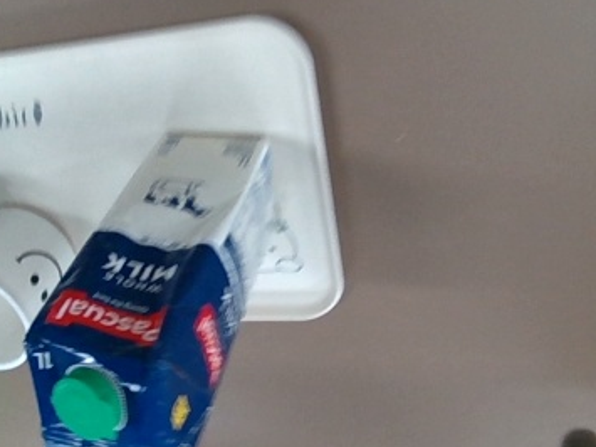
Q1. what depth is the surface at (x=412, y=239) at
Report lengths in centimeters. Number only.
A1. 44.3

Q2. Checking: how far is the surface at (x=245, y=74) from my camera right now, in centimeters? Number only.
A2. 39.5

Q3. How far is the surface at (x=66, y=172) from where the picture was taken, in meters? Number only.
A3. 0.456

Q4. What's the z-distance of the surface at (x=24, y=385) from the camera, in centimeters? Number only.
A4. 60.0

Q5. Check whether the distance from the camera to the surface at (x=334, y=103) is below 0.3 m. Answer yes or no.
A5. no

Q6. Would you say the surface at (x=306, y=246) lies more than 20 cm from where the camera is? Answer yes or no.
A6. yes

